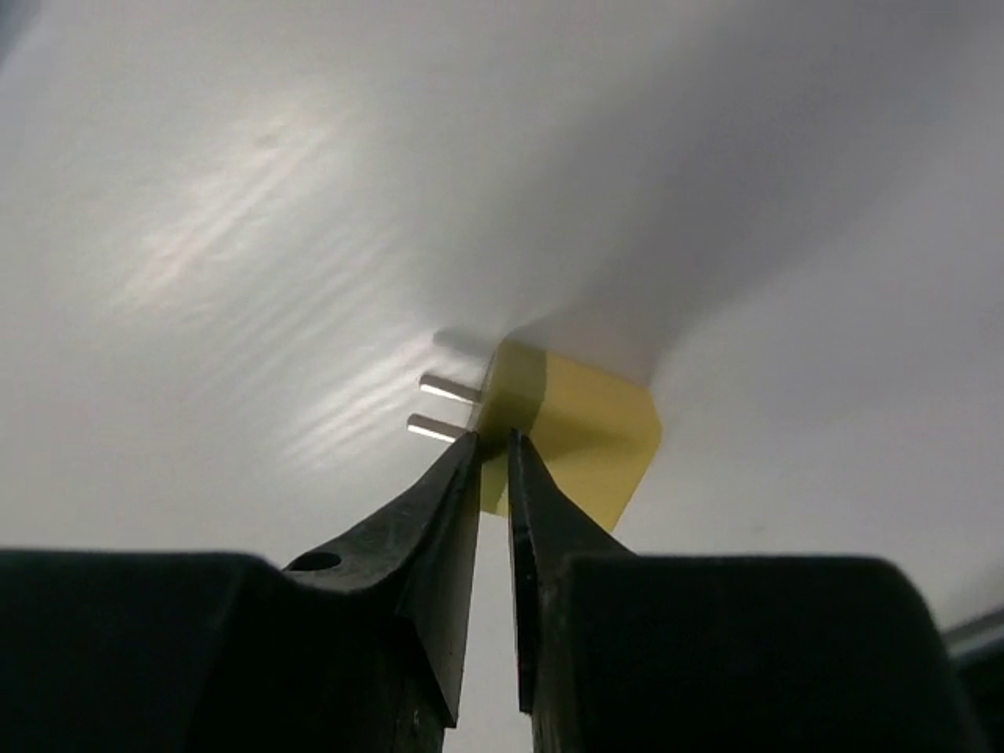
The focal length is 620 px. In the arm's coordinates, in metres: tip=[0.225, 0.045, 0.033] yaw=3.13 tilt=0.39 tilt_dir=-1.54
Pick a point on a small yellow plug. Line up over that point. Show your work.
Small yellow plug: at (589, 432)
Where the gripper would land: (492, 449)
Offset right in the image ≈ 0.023 m
Offset up in the image ≈ 0.005 m
Image right, in the arm's axes = (cos(yaw), sin(yaw)) = (cos(3.13), sin(3.13)) = (-1.000, 0.012)
Image up, in the arm's axes = (-sin(yaw), cos(yaw)) = (-0.012, -1.000)
Move = offset right * image right + offset up * image up = 0.023 * (-1.000, 0.012) + 0.005 * (-0.012, -1.000) = (-0.023, -0.005) m
New position = tip + move = (0.225, 0.045) + (-0.023, -0.005) = (0.202, 0.040) m
Length of the move = sqrt((-0.023)^2 + (-0.005)^2) = 0.024 m
Already lined up (within 0.02 m)? 0.024 >= 0.02, so no
